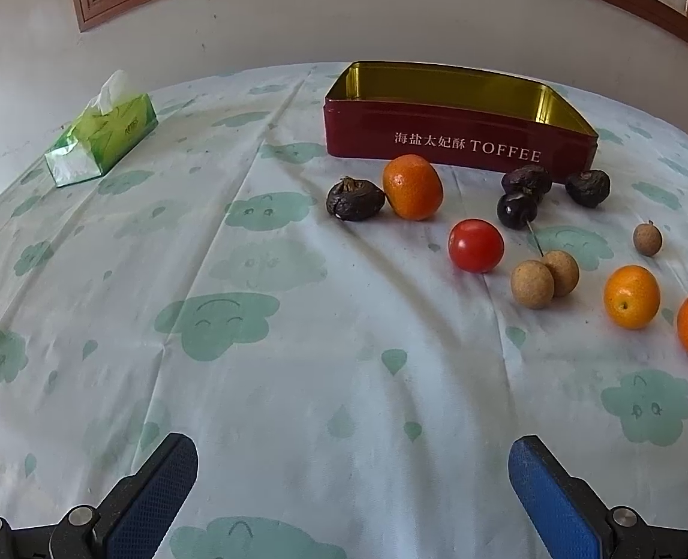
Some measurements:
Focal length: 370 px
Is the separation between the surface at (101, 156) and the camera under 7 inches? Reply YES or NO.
NO

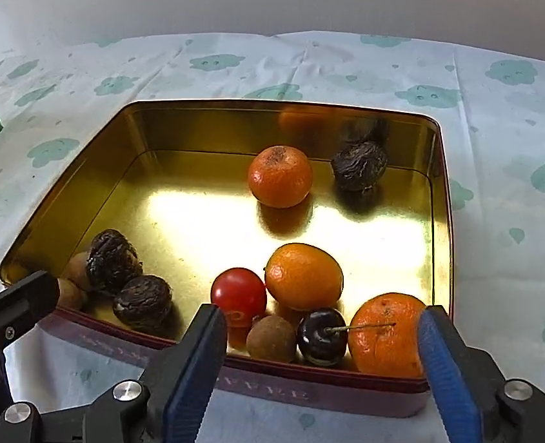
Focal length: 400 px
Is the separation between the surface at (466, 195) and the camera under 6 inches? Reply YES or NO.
NO

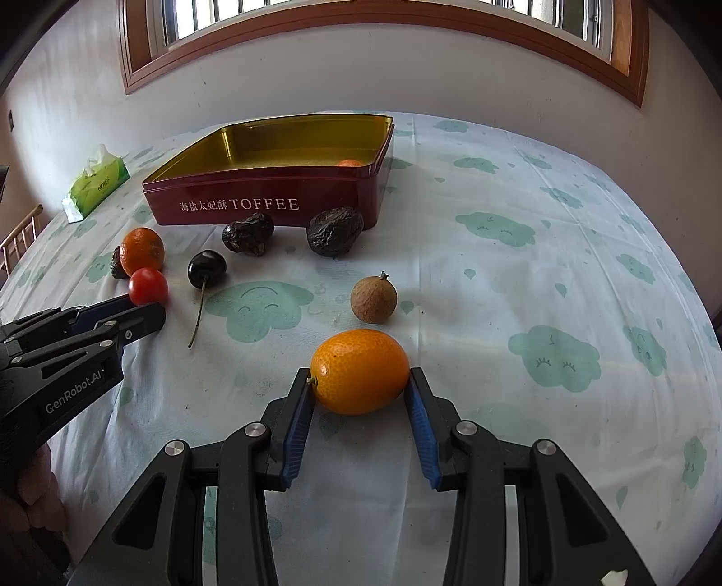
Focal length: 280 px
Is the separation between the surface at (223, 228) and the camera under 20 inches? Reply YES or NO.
YES

